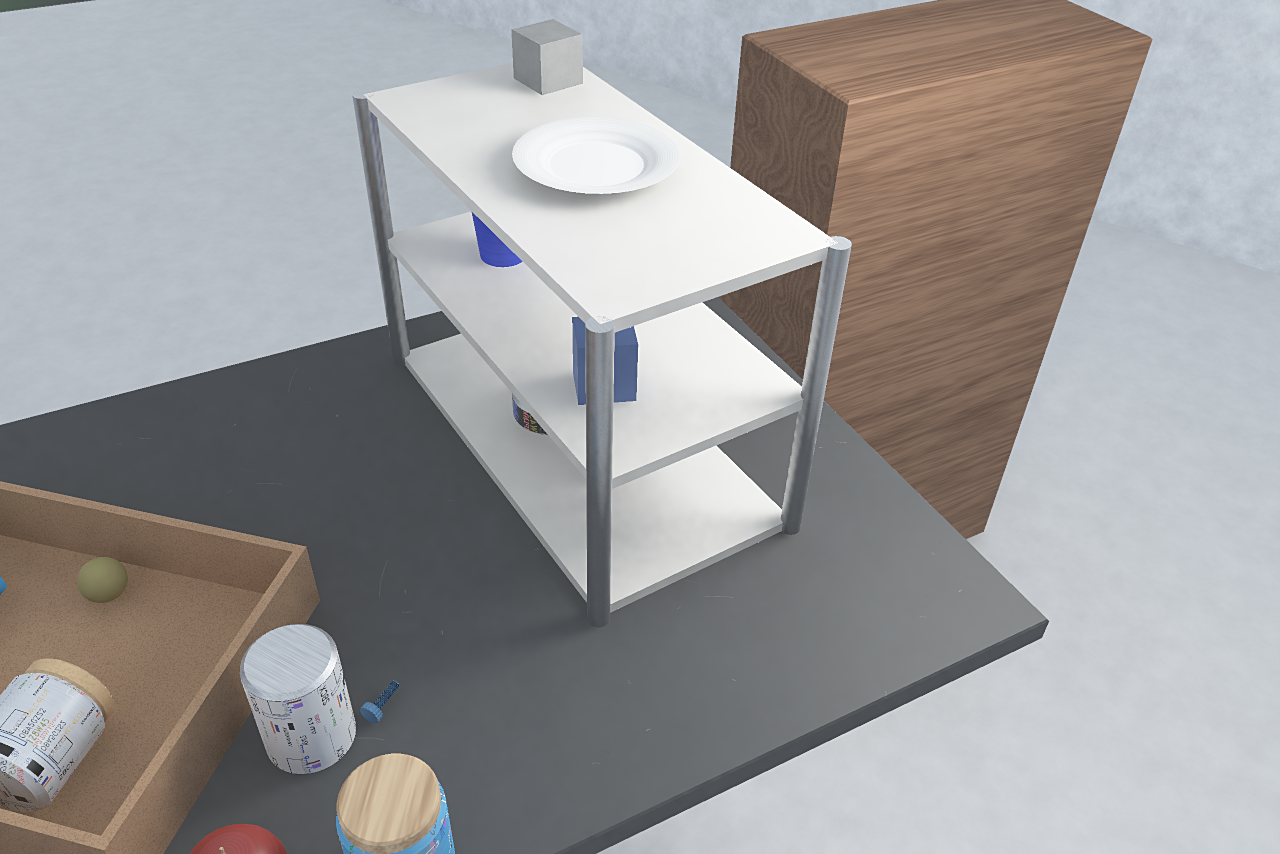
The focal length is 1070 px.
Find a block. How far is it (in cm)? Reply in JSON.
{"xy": [547, 56], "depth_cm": 107.5}
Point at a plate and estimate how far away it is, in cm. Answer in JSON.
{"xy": [596, 155], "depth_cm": 98.9}
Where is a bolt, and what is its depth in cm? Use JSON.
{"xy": [374, 709], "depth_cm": 90.9}
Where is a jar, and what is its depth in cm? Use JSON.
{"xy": [47, 730], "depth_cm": 82.3}
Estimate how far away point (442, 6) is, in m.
4.37
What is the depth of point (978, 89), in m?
1.46
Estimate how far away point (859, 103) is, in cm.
137.5
